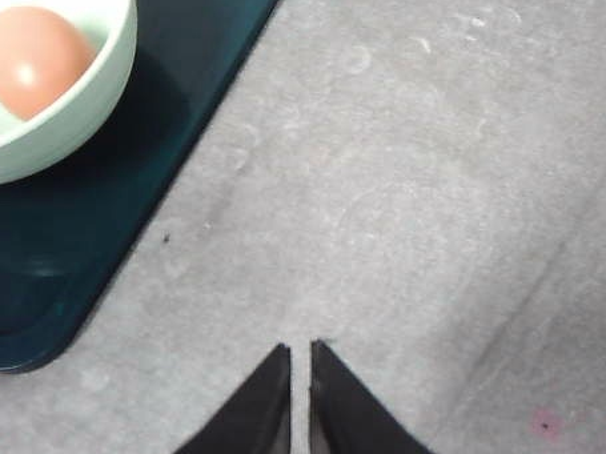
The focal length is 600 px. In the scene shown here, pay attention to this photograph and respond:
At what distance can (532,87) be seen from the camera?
26.2cm

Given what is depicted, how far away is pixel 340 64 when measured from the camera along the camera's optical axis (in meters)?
0.271

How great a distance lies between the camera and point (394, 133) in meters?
0.257

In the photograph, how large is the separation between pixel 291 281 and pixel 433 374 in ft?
0.208

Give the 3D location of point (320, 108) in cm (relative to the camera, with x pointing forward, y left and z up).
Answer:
(26.4, -0.8, 5.2)

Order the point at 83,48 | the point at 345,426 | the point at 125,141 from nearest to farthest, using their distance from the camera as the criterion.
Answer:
the point at 345,426 → the point at 83,48 → the point at 125,141

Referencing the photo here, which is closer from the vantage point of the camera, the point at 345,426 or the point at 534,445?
the point at 345,426

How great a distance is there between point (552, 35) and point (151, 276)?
0.205 m

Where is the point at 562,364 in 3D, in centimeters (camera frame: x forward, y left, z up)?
(22.0, -9.4, -5.0)

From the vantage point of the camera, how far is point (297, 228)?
24.4 cm

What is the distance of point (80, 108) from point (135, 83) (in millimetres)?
68

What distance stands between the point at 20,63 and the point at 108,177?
2.14 inches

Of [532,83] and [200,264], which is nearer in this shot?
[200,264]

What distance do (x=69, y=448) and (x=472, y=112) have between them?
0.207 m

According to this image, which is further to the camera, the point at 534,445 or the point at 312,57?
the point at 312,57

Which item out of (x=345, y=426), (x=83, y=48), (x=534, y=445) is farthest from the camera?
(x=83, y=48)

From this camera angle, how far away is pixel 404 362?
223mm

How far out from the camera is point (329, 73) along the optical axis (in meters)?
0.270

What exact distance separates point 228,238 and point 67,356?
0.246 feet

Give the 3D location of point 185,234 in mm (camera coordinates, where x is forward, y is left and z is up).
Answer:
(245, 48, -3)

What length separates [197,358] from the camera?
8.94 inches

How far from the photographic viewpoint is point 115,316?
234 mm

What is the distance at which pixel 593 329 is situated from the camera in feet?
0.736
